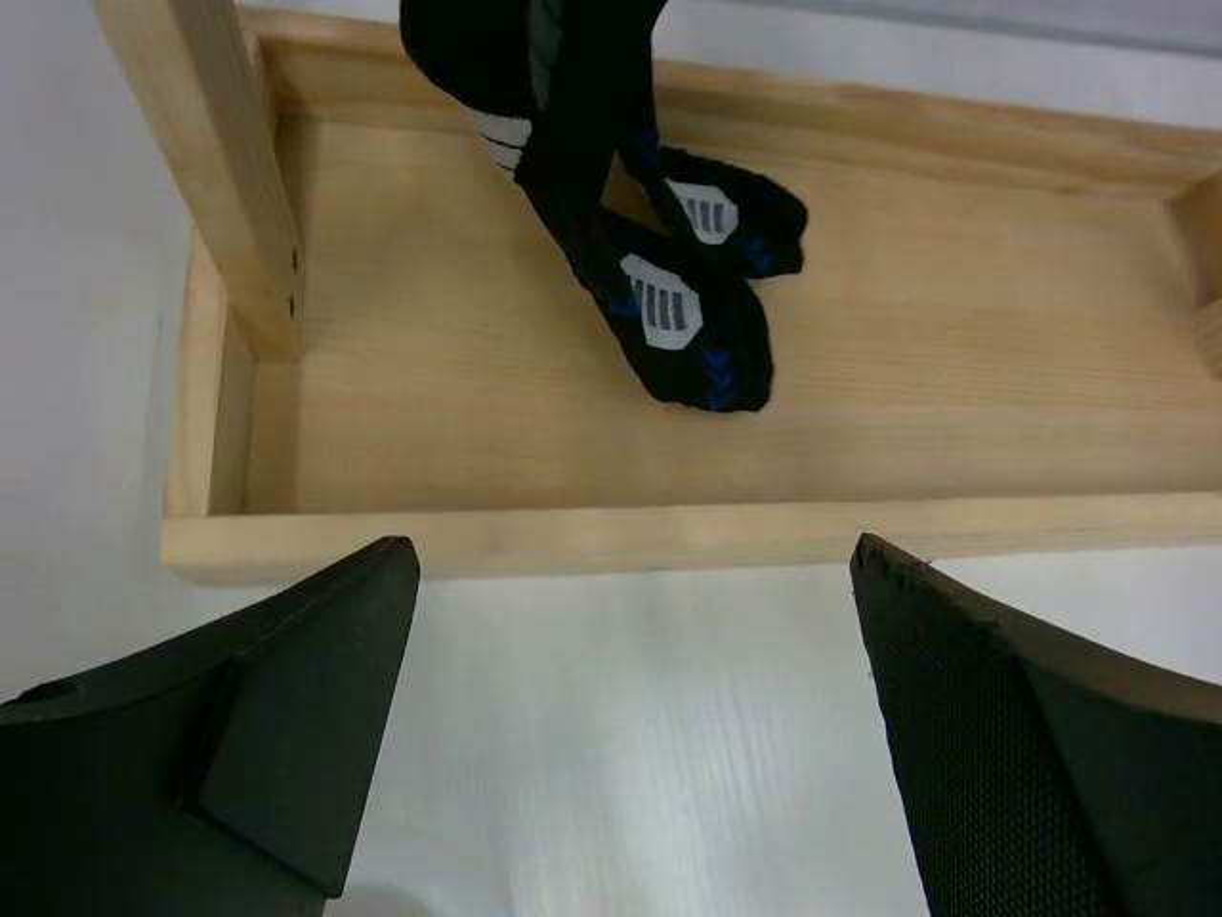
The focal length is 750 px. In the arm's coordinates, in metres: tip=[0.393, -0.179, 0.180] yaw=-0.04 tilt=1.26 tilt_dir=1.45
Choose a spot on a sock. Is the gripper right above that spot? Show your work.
Sock: pixel (732, 211)
Going straight down, the gripper lands at: (533, 658)
Offset right in the image ≈ 0.079 m
Offset up in the image ≈ 0.202 m
Image right, in the arm's axes = (cos(yaw), sin(yaw)) = (cos(-0.04), sin(-0.04)) = (0.999, -0.040)
Image up, in the arm's axes = (-sin(yaw), cos(yaw)) = (0.040, 0.999)
Move = offset right · image right + offset up · image up = 0.079 · (0.999, -0.040) + 0.202 · (0.040, 0.999) = (0.087, 0.199) m
Goal = tip + move = (0.393, -0.179) + (0.087, 0.199) = (0.480, 0.020) m
Length of the move = √(0.087² + 0.199²) = 0.217 m
Lined up (within 0.02 m)? 0.217 ≥ 0.02, so no
